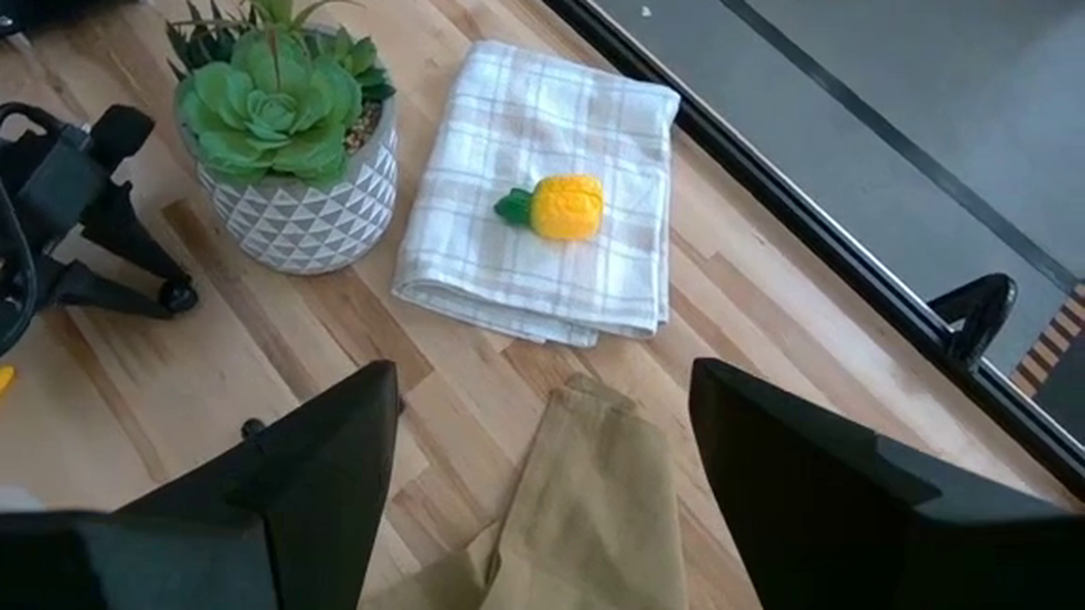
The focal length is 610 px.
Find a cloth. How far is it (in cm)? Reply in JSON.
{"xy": [547, 117], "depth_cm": 52.1}
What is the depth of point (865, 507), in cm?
6.3
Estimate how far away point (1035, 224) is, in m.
1.727
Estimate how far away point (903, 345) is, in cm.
50.4
